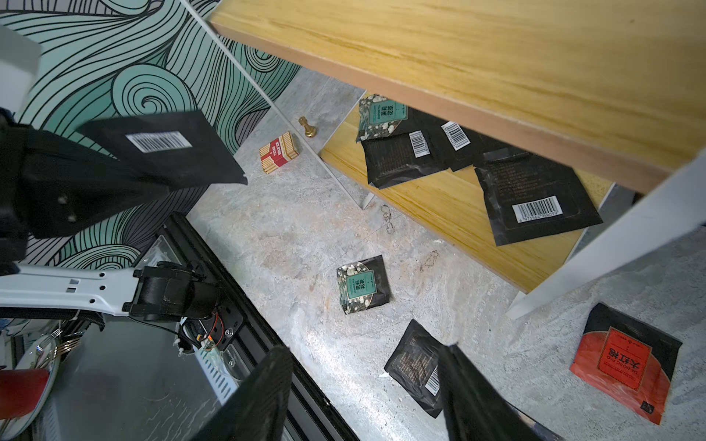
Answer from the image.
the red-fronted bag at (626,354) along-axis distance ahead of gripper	125 millimeters
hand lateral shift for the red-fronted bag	300 millimeters to the right
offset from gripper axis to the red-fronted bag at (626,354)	300 millimeters to the right, 167 millimeters down
